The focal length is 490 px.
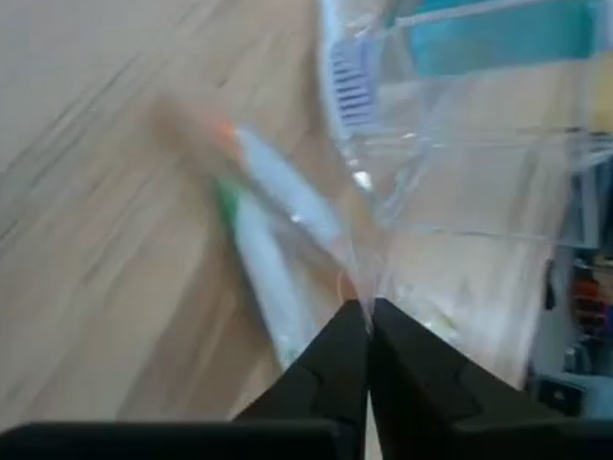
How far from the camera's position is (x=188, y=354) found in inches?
5.02

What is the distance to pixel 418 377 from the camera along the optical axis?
0.226 ft

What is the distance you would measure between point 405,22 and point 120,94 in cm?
13.4

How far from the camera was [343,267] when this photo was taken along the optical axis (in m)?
0.18

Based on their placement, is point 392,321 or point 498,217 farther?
point 498,217

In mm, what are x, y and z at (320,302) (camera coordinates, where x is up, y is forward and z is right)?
(-25, 169, 5)

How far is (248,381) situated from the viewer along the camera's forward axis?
14.6 centimetres

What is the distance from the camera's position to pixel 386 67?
197 millimetres

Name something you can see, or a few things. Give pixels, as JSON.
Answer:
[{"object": "wrapped toothbrush", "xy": [348, 290]}]

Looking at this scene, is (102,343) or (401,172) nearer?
(102,343)

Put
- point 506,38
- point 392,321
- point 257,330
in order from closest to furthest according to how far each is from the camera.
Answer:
point 392,321, point 257,330, point 506,38

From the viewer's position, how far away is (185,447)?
1.37 inches

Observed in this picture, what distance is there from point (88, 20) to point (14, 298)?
56 millimetres

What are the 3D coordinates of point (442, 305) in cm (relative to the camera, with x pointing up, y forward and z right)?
(-4.2, 26.9, 7.5)

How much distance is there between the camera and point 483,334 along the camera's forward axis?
335mm

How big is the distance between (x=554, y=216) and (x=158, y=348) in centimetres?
50.9

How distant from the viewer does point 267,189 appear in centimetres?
13.8

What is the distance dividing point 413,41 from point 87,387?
17.7 centimetres
